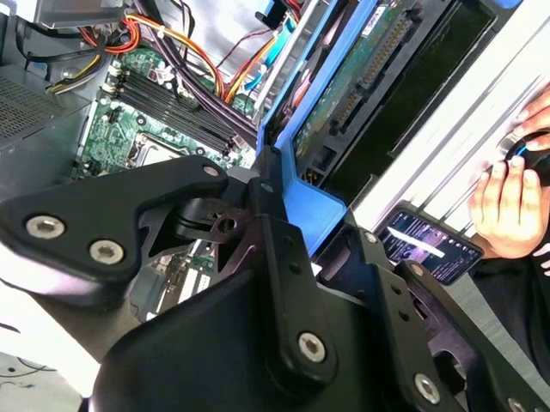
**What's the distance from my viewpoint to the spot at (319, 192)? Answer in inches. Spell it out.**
Five inches

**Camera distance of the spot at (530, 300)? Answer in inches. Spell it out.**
Twenty-one inches

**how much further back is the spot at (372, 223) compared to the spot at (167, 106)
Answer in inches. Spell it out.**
Four inches

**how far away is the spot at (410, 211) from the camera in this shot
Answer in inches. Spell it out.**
Eighteen inches

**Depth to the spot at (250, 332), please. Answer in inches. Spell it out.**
Three inches

